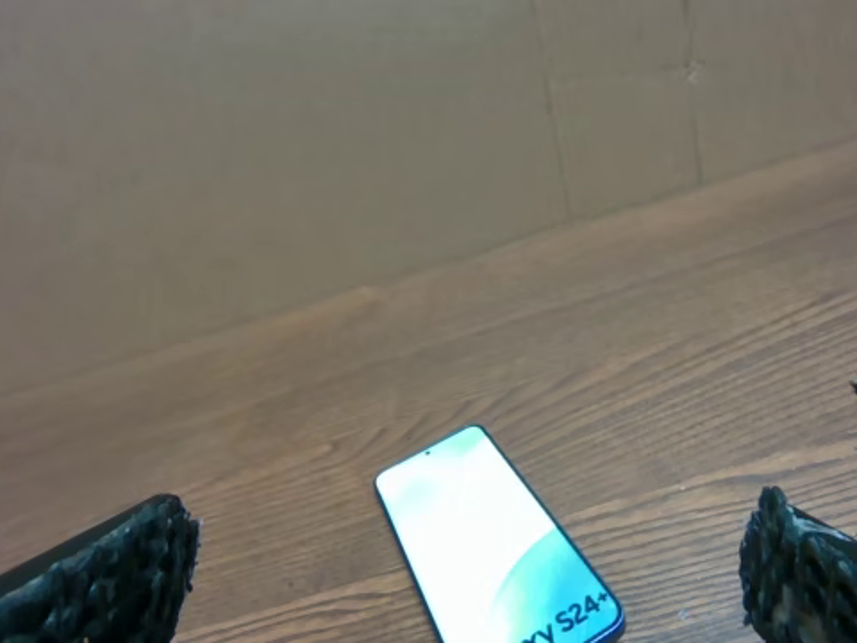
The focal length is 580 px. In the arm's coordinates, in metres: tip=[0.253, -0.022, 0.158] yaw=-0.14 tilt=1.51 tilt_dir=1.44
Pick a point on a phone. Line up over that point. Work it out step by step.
Phone: pixel (495, 538)
Where the gripper would land: below the picture
Error right in the picture ≈ -0.030 m
Error up in the picture ≈ 0.132 m
Picture right, in the arm's axes = (cos(yaw), sin(yaw)) = (cos(-0.14), sin(-0.14)) = (0.990, -0.140)
Picture up, in the arm's axes = (-sin(yaw), cos(yaw)) = (0.140, 0.990)
Move = error right × picture right + error up × picture up = -0.030 × (0.990, -0.140) + 0.132 × (0.140, 0.990) = (-0.011, 0.135) m
Goal = tip + move = (0.253, -0.022) + (-0.011, 0.135) = (0.242, 0.113) m
Distance to move = √((-0.011)² + 0.135²) = 0.135 m
Lined up already (within 0.02 m)? 0.135 ≥ 0.02, so no
